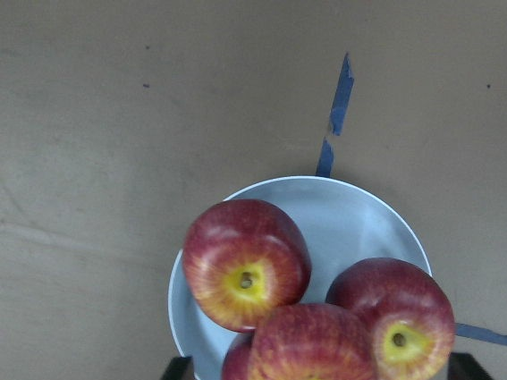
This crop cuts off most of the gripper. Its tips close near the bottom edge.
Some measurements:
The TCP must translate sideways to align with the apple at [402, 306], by 0.052 metres to the right.
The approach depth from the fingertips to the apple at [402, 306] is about 0.074 metres.
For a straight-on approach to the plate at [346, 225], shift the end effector 0.028 metres to the right and 0.037 metres up.
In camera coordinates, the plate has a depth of 0.290 metres.
